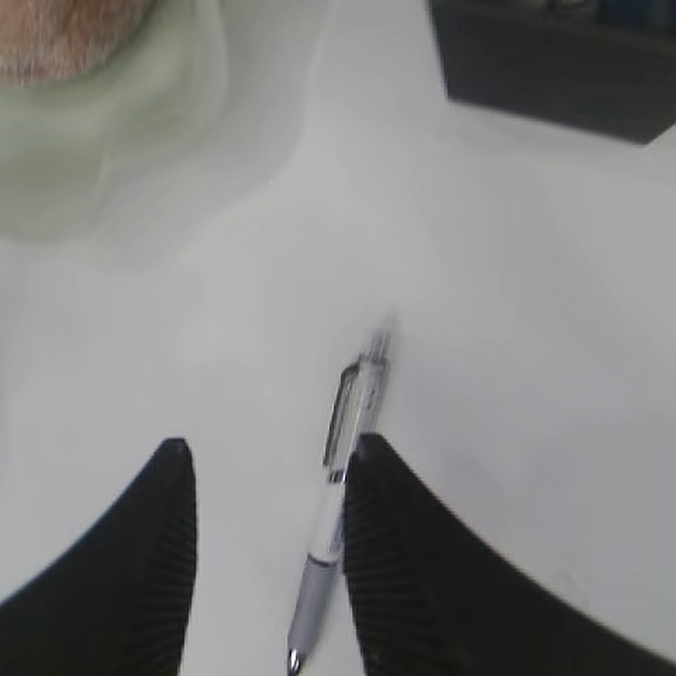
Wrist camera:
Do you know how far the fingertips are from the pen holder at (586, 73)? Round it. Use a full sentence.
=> Distance from the claw tips to the pen holder at (586, 73) is estimated at 13 cm.
